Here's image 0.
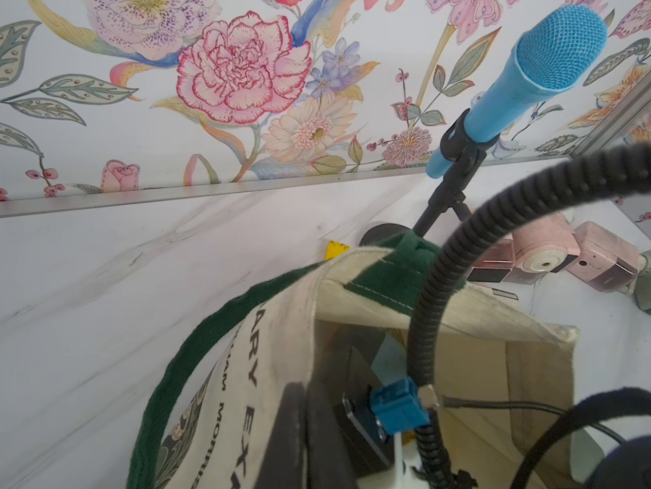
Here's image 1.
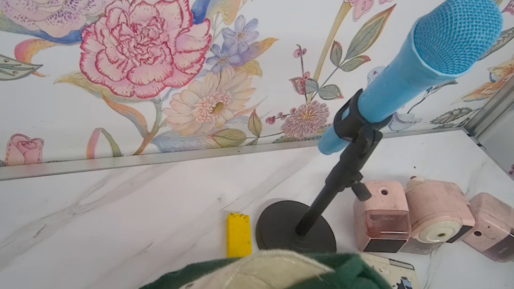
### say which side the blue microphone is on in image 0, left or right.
right

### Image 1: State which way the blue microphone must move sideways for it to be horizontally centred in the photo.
left

